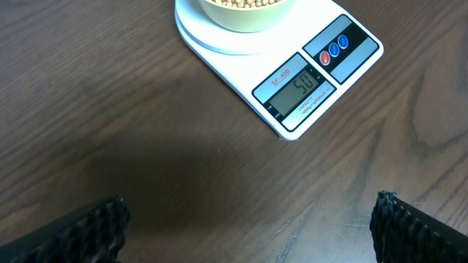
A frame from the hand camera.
(1) Is the separation between the bowl at pixel <243, 14> and the tool tip below 11 cm?
Solution: no
